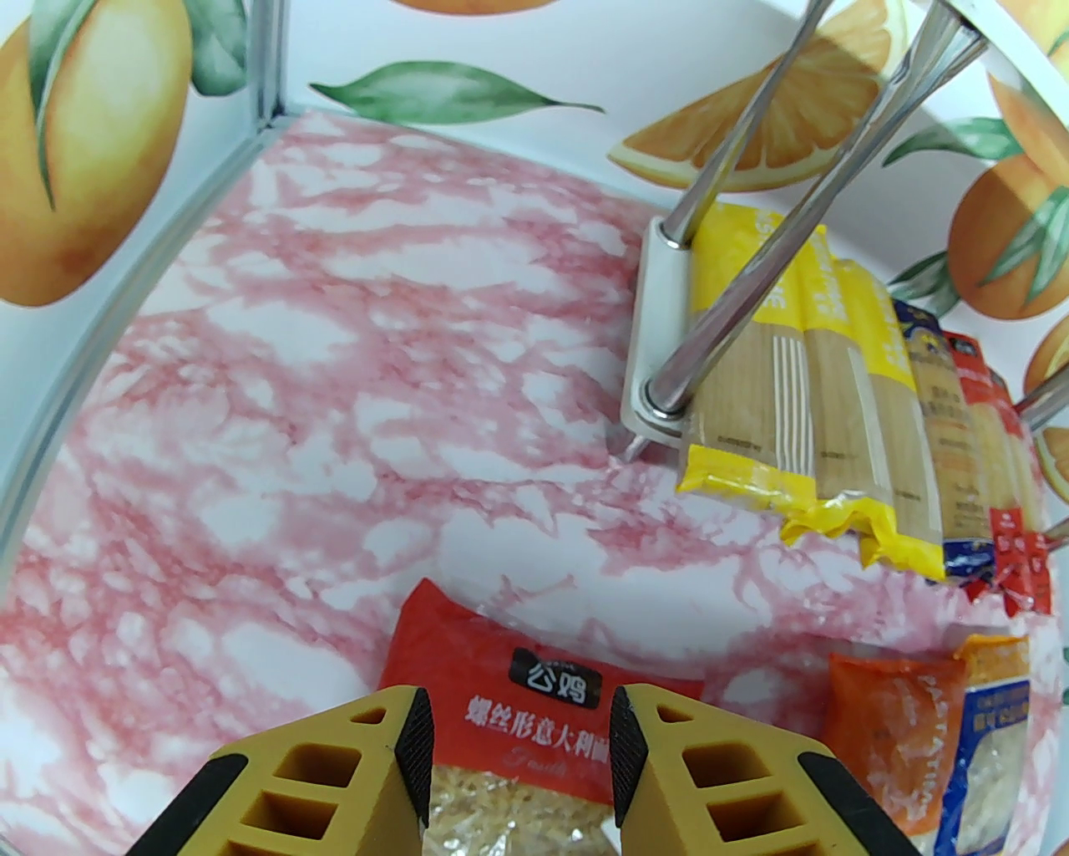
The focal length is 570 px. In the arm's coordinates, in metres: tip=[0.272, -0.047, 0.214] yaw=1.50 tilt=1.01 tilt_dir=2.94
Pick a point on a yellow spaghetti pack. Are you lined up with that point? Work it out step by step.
Yellow spaghetti pack: pixel (855, 497)
Going straight down, the gripper lands at: (408, 712)
Gap right in the picture: about 0.239 m
Gap up in the picture: about 0.098 m
Picture right, in the arm's axes = (cos(yaw), sin(yaw)) = (cos(1.50), sin(1.50)) = (0.071, 0.997)
Picture up, in the arm's axes = (-sin(yaw), cos(yaw)) = (-0.997, 0.071)
Move = gap right * picture right + gap up * picture up = 0.239 * (0.071, 0.997) + 0.098 * (-0.997, 0.071) = (-0.081, 0.245) m
New position = tip + move = (0.272, -0.047) + (-0.081, 0.245) = (0.191, 0.198) m
Length of the move = sqrt((-0.081)^2 + 0.245^2) = 0.258 m
Lined up (within 0.02 m)? 0.258 >= 0.02, so no
